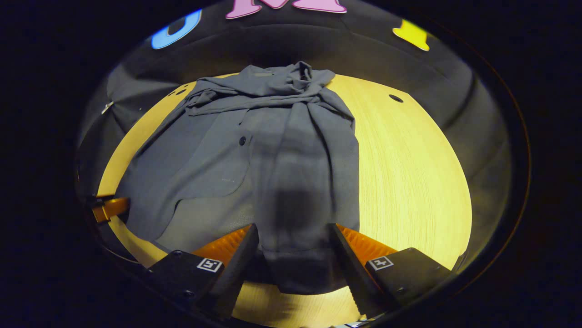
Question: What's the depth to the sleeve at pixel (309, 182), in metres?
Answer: About 0.178 metres from the camera.

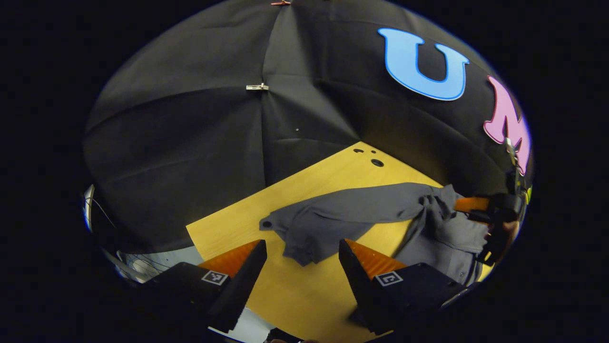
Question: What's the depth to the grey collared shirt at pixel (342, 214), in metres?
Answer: About 0.310 metres from the camera.

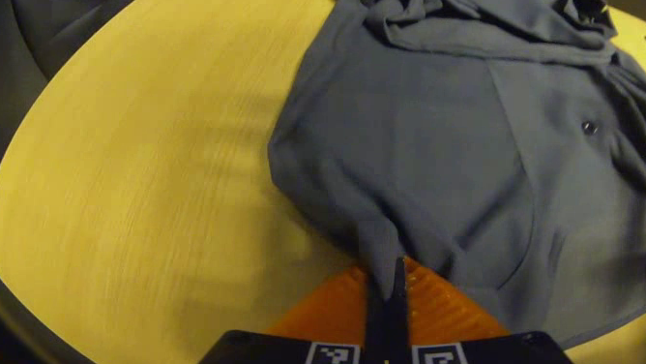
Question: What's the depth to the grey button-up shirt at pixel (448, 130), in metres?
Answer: About 0.205 metres from the camera.

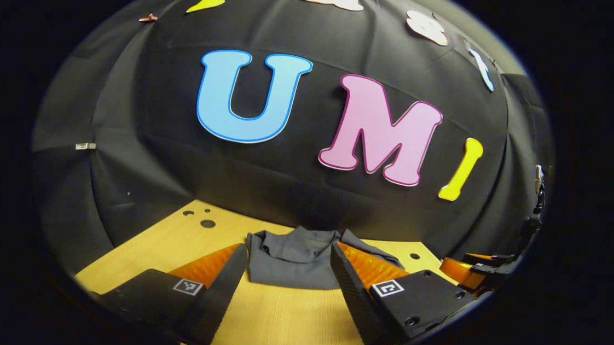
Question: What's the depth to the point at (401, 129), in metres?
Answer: About 0.426 metres from the camera.

